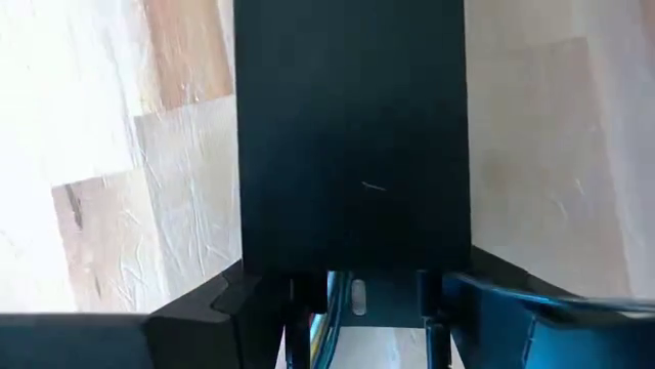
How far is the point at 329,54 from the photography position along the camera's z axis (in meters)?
0.08

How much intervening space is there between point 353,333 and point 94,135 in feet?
0.45

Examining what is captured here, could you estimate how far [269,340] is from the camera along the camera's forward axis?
78 mm

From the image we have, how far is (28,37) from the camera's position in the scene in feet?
0.47

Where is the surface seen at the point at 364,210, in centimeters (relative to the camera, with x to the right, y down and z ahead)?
(0.8, 0.5, 7.7)

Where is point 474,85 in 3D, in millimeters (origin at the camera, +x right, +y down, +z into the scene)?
(55, -39, 126)

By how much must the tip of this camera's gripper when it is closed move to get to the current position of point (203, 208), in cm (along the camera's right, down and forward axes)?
(-6.2, -1.0, 2.7)

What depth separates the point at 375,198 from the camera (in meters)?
0.08

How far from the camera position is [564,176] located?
123 mm

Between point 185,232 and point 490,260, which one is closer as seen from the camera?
point 490,260

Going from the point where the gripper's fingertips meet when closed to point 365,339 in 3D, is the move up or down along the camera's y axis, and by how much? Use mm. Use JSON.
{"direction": "down", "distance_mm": 41}

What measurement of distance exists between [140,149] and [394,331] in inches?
5.03

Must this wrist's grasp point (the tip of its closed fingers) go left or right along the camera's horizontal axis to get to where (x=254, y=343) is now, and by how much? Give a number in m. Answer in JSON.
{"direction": "left", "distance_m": 0.026}

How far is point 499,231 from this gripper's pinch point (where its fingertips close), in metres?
0.06

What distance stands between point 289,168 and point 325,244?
0.064 ft

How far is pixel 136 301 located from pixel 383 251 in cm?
11.8

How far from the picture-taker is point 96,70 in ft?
0.46

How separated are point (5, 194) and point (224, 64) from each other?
0.372 ft

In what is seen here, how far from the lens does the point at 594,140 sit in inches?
4.80

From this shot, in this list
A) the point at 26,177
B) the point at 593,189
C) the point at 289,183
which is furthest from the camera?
the point at 26,177

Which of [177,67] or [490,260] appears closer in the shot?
[490,260]

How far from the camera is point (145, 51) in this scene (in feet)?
0.45

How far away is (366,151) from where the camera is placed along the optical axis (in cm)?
7.6

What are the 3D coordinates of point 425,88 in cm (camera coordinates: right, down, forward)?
(2.2, -2.2, 7.5)

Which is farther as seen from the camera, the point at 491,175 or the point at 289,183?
the point at 491,175

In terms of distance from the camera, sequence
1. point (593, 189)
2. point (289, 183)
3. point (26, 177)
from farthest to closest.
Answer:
point (26, 177) → point (593, 189) → point (289, 183)

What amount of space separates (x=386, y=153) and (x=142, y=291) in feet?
0.40
